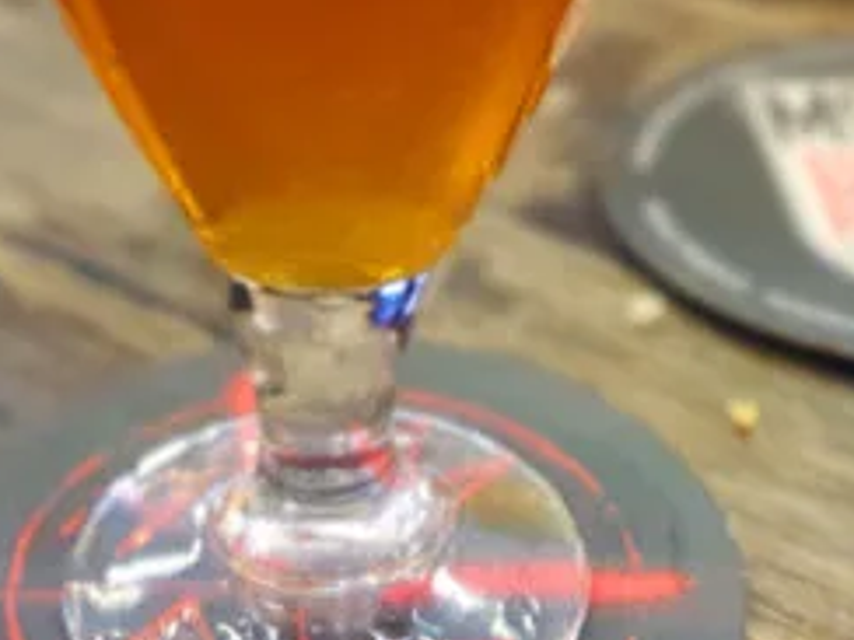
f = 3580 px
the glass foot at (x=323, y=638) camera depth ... 41.4 cm
